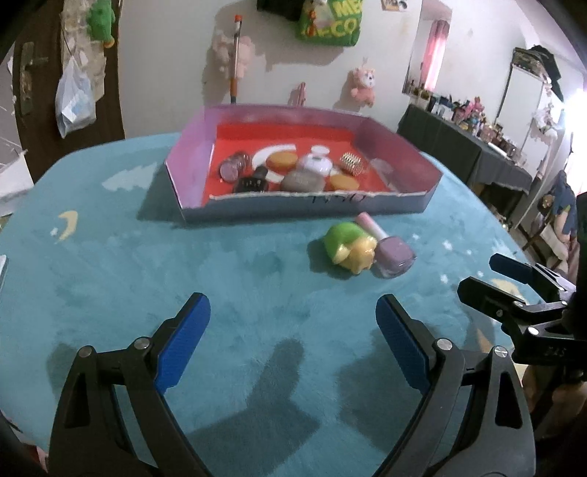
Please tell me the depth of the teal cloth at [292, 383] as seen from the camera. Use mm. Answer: approximately 125 millimeters
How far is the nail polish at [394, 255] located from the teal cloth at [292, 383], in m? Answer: approximately 0.142 meters
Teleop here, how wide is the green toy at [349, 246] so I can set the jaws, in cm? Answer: approximately 4.8 centimeters
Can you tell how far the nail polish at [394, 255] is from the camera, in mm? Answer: approximately 196 millimeters
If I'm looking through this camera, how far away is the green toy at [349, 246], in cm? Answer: approximately 18.3 centimeters
